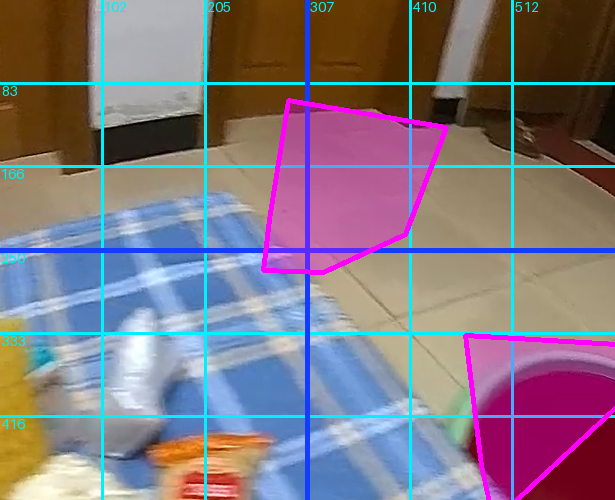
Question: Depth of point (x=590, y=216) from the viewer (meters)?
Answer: about 1.91 m

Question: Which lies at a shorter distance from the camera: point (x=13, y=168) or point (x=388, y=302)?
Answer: point (x=388, y=302)

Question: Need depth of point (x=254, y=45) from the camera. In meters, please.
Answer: about 2.03 m

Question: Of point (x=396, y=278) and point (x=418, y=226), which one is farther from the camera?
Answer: point (x=418, y=226)

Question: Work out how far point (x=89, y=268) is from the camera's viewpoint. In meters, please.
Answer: about 0.36 m

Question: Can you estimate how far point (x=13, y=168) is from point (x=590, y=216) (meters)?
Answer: about 1.96 m

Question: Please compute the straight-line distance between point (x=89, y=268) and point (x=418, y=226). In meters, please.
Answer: about 1.35 m

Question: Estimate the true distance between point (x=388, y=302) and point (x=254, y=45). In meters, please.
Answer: about 1.20 m

